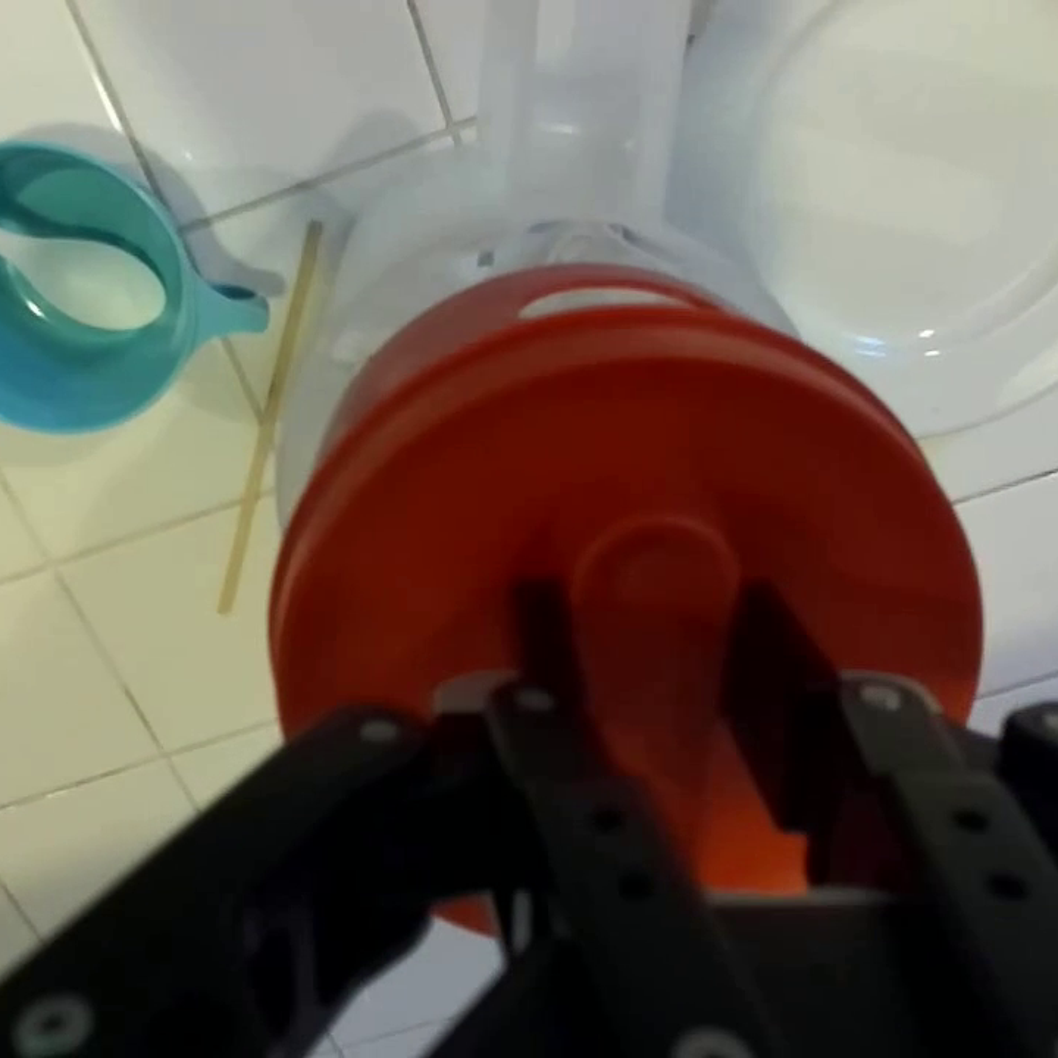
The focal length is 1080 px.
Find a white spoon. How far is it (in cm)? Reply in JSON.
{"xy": [91, 276], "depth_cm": 39.4}
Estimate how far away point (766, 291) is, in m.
0.421
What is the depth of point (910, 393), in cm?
44.1
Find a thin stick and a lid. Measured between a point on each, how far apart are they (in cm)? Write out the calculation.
Thin stick: pixel (313, 232), depth ≈ 41.2 cm
Lid: pixel (634, 450), depth ≈ 15.7 cm
Gap in the image plane ≈ 13.1 cm
Depth gap = 41.2 - 15.7 = 25.5 cm
Total distance = √(gap in the image plane² + depth gap²) = √(13.1² + 25.5²) = 28.7 cm
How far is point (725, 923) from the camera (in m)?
0.092
